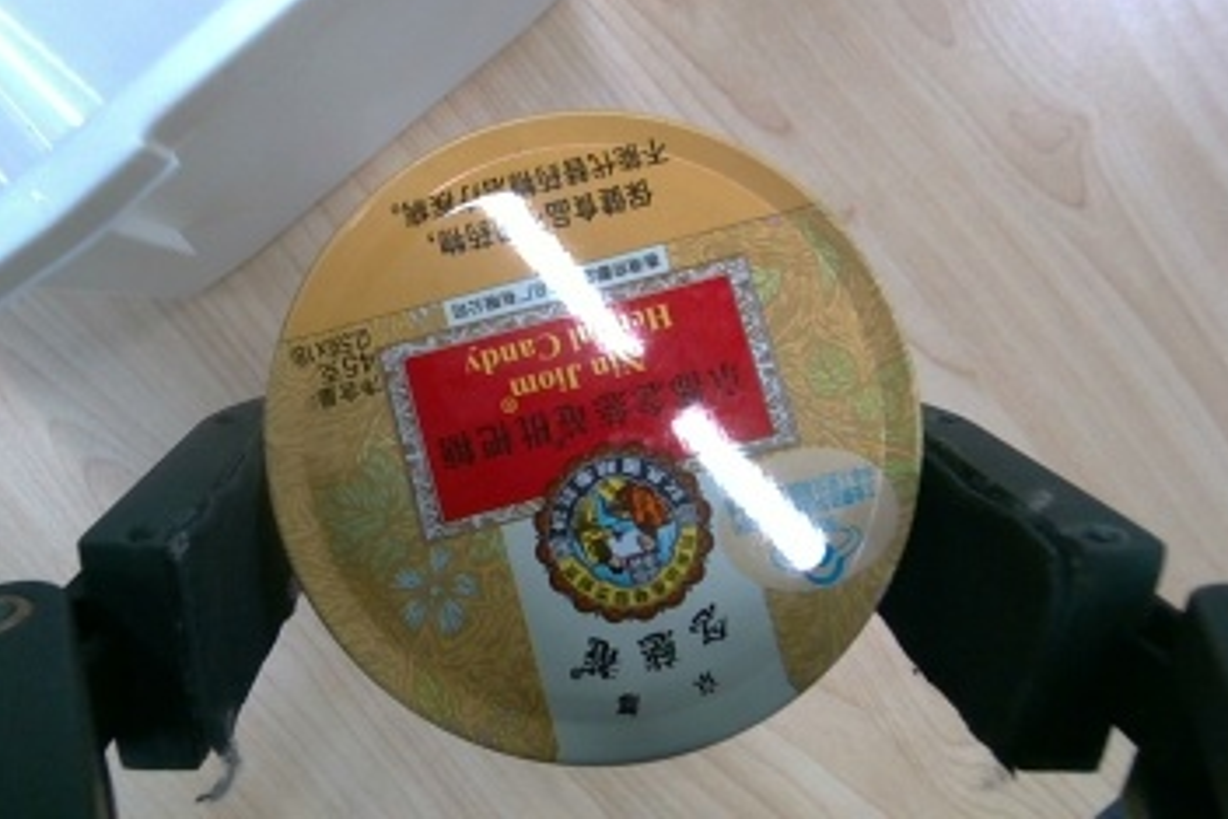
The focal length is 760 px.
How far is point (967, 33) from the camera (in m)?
0.233
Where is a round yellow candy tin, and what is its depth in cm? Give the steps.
Position in the image: (593, 418)
Endpoints: (446, 148), (737, 730)
Span in the image = √((737 - 446)² + (730 - 148)²) = 651 px
True span ≈ 6.3 cm
Depth = focal length · true span / span in the image = 760 · 6.3 / 651 = 7.4 cm
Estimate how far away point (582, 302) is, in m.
0.074
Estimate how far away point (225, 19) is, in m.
0.091
